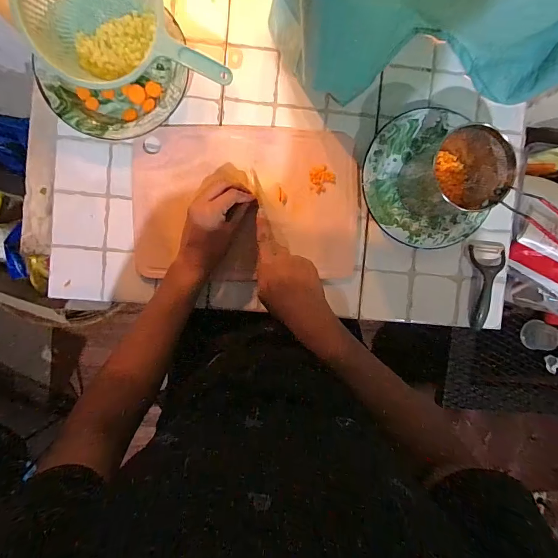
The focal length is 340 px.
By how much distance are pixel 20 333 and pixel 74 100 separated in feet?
4.000

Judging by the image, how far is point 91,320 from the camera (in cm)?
101.3

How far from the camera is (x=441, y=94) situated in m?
0.559

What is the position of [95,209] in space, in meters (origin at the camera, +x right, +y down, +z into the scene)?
(-0.287, -0.109, 0.538)

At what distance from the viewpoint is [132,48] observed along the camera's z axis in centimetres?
50.2

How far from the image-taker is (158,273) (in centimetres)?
54.6

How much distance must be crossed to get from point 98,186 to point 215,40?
291 millimetres

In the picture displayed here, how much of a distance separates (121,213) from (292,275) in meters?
0.294

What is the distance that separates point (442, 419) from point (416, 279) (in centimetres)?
42.9

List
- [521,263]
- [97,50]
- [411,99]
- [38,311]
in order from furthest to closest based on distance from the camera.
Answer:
[38,311] → [521,263] → [411,99] → [97,50]

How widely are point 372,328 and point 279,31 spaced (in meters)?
0.669

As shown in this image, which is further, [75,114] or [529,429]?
[529,429]

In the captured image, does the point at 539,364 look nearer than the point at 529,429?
Yes

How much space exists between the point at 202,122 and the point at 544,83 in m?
0.495

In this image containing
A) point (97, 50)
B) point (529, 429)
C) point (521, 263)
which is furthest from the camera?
point (529, 429)

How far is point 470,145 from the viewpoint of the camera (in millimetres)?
550

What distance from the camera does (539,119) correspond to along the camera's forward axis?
61.5 centimetres

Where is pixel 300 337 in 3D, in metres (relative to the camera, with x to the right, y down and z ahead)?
(0.028, 0.076, 0.451)

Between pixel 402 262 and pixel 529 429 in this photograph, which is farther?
pixel 529 429

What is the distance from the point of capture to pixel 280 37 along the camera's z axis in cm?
48.7

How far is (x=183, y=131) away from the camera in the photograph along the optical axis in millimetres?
534

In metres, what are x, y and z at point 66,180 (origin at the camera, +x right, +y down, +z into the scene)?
(-0.331, -0.154, 0.536)

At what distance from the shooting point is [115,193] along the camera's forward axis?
53.8cm
